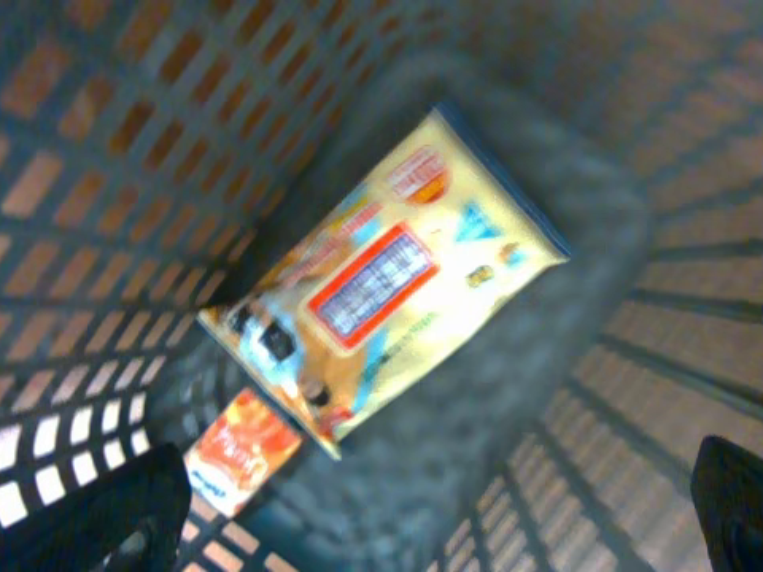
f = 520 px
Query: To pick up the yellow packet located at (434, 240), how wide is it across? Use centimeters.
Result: The yellow packet located at (434, 240): about 12.1 centimeters.
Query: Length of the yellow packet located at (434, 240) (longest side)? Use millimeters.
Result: Best guess, 211 millimeters.
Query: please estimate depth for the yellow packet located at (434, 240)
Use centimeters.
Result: Roughly 33.1 centimeters from the viewpoint.
